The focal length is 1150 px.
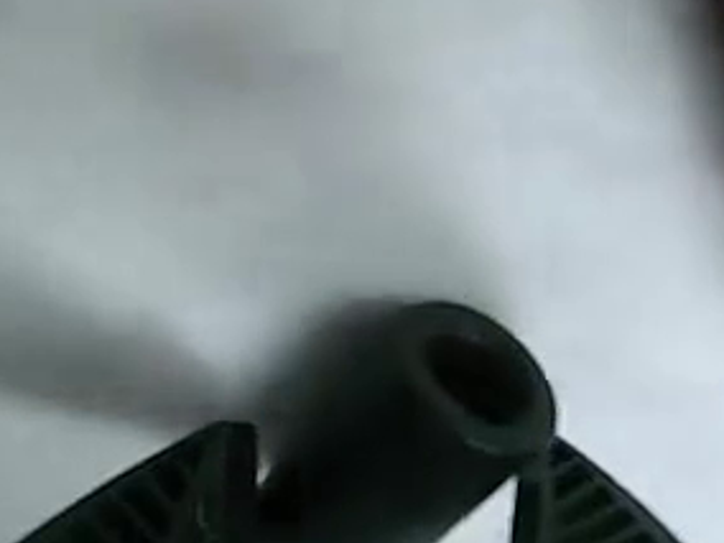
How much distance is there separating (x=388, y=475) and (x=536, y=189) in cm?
3.4

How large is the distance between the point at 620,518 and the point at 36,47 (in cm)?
7.0

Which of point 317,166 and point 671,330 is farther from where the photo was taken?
point 671,330

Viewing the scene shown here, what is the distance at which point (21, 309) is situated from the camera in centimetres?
11.9

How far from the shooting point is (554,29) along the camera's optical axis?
0.335ft

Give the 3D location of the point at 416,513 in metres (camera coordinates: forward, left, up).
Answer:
(0.124, -0.006, -0.026)

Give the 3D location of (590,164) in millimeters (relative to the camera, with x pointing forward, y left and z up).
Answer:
(113, -22, 10)

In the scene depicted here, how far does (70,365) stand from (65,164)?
0.028m

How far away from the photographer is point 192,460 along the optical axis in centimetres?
12.4

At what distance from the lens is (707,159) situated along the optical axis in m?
0.113

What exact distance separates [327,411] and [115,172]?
0.037 meters

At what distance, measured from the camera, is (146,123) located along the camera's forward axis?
0.105 metres

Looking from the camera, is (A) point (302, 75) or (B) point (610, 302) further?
(B) point (610, 302)

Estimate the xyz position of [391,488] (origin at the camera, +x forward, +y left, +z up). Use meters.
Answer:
(0.122, -0.003, -0.023)

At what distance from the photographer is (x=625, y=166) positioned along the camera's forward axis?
0.371 ft

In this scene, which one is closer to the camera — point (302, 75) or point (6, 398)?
point (302, 75)

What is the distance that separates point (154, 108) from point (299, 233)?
0.020m

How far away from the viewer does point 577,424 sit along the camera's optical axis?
0.140 meters

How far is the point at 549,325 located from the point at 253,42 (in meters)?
0.048

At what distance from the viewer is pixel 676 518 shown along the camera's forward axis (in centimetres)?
15.6

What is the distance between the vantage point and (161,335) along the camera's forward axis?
123mm
